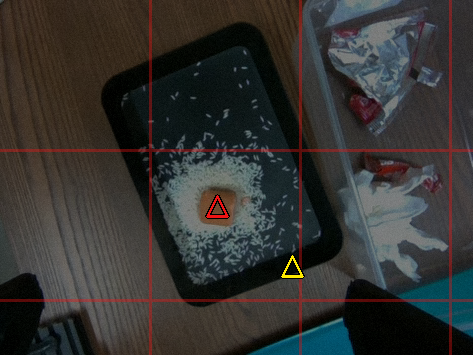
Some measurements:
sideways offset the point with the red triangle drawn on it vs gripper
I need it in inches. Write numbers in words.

one inch to the right

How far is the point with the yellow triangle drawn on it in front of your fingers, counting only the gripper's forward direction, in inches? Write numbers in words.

nine inches

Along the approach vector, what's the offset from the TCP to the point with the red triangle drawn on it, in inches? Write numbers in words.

nine inches

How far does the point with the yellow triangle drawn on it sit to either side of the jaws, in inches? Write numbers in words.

five inches to the right

